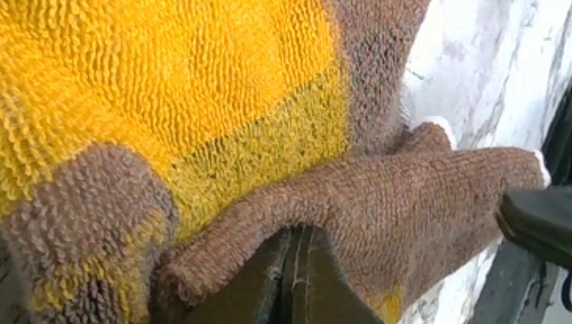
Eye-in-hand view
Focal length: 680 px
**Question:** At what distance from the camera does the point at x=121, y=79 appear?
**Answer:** About 10cm from the camera.

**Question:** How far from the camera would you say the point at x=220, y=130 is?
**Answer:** Around 12cm.

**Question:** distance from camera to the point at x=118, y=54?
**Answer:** Roughly 10cm.

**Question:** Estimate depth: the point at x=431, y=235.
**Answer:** 17cm, roughly.

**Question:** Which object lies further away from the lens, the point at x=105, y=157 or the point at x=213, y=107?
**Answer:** The point at x=213, y=107 is farther.

